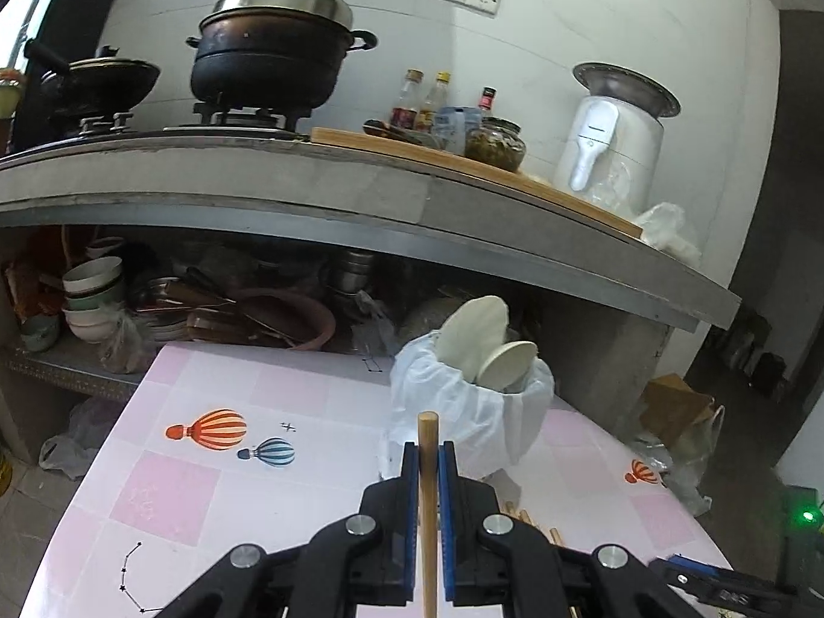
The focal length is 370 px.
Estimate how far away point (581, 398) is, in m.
0.641
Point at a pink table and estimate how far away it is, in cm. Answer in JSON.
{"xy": [184, 461], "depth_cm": 30.9}
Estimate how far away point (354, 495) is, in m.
0.347
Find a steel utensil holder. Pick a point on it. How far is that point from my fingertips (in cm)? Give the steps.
Where the fingertips would meet: at (428, 459), depth: about 13.1 cm
Steel utensil holder: at (475, 401), depth: about 26.2 cm
Ahead = object depth - fingertip depth = 26.2 - 13.1 = 13.1 cm
Right of the fingertips: about 3.3 cm
Down from the fingertips: about -0.7 cm
Total distance = sqrt(ahead^2 + right^2 + down^2) = sqrt(13.1^2 + 3.3^2 + (-0.7)^2) = 13.5 cm
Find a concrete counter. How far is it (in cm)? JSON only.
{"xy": [365, 178], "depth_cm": 34.5}
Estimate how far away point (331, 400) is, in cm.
45.4
